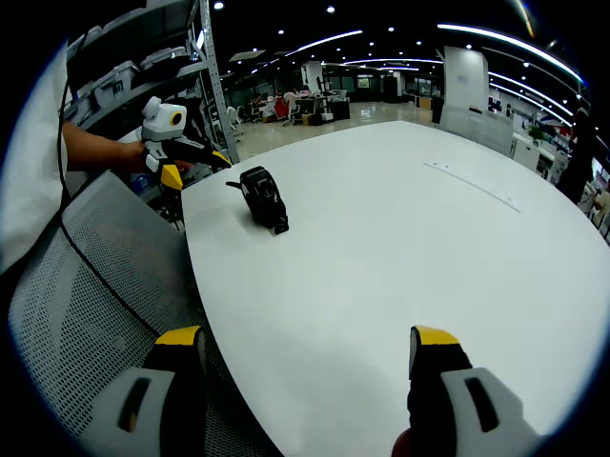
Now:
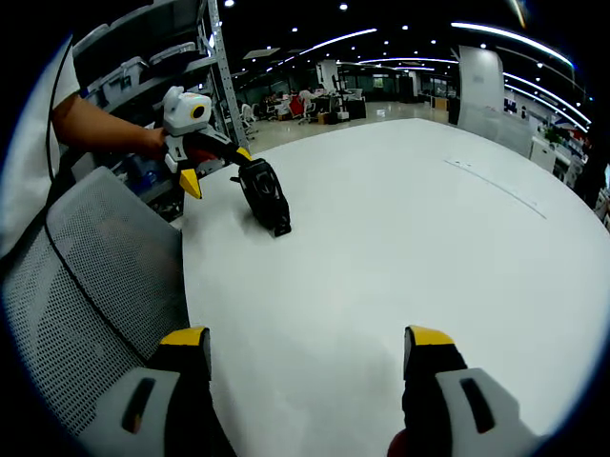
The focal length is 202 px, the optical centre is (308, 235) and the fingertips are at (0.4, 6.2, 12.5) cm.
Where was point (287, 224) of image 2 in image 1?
[285, 224]
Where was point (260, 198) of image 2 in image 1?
[261, 202]
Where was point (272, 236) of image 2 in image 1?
[271, 235]
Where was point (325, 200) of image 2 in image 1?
[317, 202]
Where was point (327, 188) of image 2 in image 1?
[319, 192]
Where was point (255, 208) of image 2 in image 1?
[255, 210]
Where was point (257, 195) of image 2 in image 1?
[259, 199]
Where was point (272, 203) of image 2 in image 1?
[271, 205]
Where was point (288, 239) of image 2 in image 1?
[286, 239]
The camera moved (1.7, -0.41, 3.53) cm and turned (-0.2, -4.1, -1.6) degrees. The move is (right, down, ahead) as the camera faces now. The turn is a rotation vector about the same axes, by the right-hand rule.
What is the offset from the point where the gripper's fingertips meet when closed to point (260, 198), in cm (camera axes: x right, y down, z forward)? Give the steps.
In image 1: (261, 202)
Lens distortion: small
Without the rotation = (261, 202) rotated by (0.2, 4.1, 1.6) degrees = (277, 201)
Parallax in x = 277 − 260 = 17 px
Pixels from centre = 277 − 308 = -31 px
Depth = (focal length × move right − pixels from centre × move ahead) / parallax = (202 × 1.7 − (-31) × 3.53) / 17 = (343.4 − (-109.43)) / 17 = 452.83 / 17 = 26.6 cm
Right of the camera ≈ -6.5 cm
Down from the camera ≈ -5.0 cm
From the fingertips = (right, down, depth) − fingertips = (-6.5, -5.0, 26.6) − (0.4, 6.2, 12.5) = (-6.9, -11.2, 14.1) cm
Between the fingers? no
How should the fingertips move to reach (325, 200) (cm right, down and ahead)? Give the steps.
In image 1: (317, 202)
Lens distortion: small
Without the rotation = (317, 202) rotated by (0.2, 4.1, 1.6) degrees = (332, 202)
Parallax in x = 332 − 325 = 7 px, too small to triangulate
Estimated depth ≈ 31.2 cm
Right of the camera = (x − centre x) × depth / focal length = (325 − 308) × 31.2 / 202 = 2.6 cm
Down from the camera = (y − centre y) × depth / focal length = (200 − 235) × 31.2 / 202 = -5.4 cm
From the fingertips = (right, down, depth) − fingertips = (2.6, -5.4, 31.2) − (0.4, 6.2, 12.5) = (2.2, -11.6, 18.7) cm
Between the fingers? no
